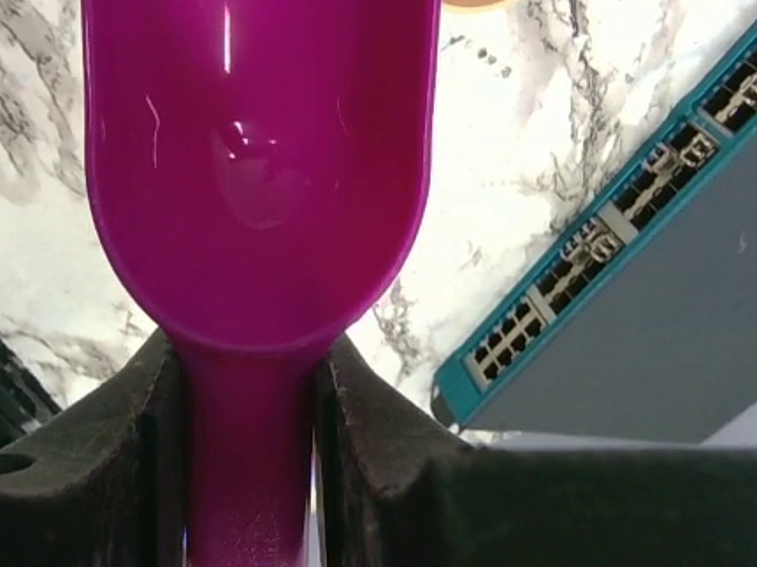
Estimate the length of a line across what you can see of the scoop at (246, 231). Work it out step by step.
True size ≈ 5.5 cm
Endpoints: (99, 231), (415, 231)
Apparent size = 415 − 99 = 316 px
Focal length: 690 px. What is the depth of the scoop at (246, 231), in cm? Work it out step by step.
Depth = focal length × true size ÷ apparent size = 690 × 5.5 ÷ 316 = 12.0 cm
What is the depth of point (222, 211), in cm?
13.4
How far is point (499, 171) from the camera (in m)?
0.364
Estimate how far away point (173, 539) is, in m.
0.099
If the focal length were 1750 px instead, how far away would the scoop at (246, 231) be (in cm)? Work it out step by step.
Depth = focal length × true size ÷ apparent size = 1750 × 5.5 ÷ 316 = 30.5 cm
